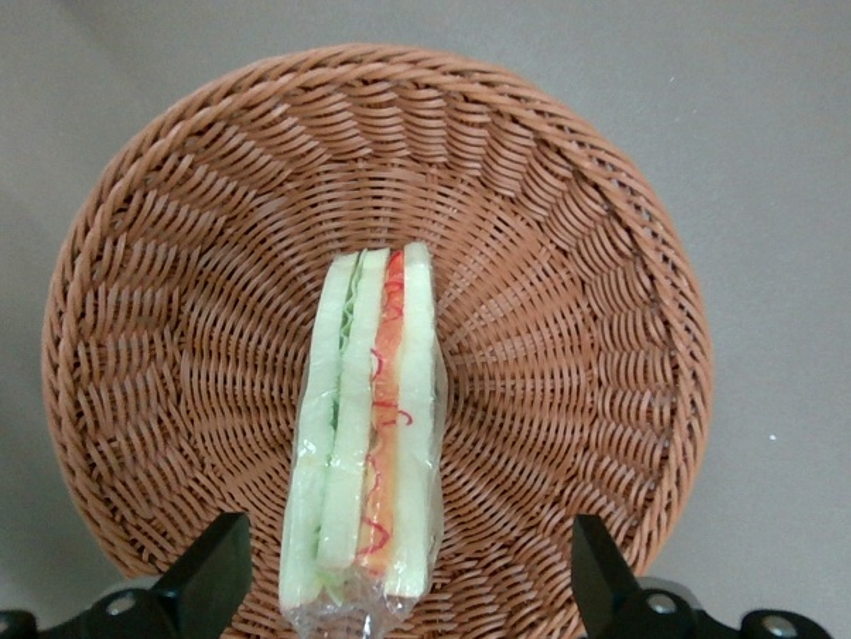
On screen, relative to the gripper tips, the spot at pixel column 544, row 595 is lower.
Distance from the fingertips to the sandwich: 0.042 m.
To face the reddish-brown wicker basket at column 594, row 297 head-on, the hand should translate 0.081 m to the right and 0.058 m up.
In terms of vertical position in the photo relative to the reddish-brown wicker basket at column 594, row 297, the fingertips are further down.
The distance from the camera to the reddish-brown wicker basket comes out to 0.269 m.
